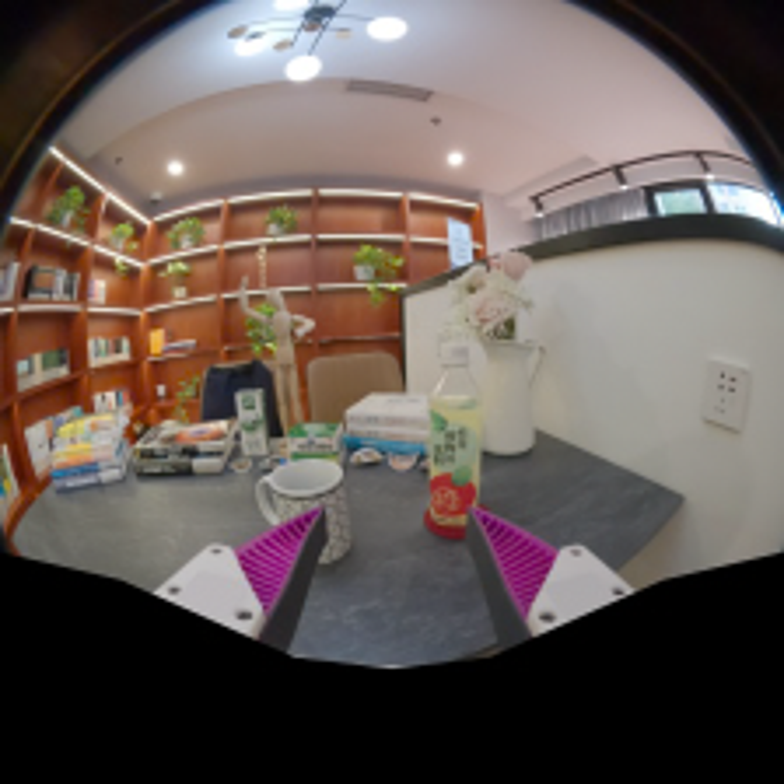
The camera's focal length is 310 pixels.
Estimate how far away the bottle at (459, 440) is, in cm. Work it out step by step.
Real span ≈ 5.1 cm
Edge pixels: (432, 439), (481, 442)
Span in pixels = sqrt((481 - 432)^2 + (442 - 439)^2) = 49 px
Depth = focal length * real span / span in pixels = 310 * 5.1 / 49 = 32.3 cm
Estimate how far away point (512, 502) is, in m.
0.368
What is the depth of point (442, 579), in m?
0.247
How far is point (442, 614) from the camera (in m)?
0.203
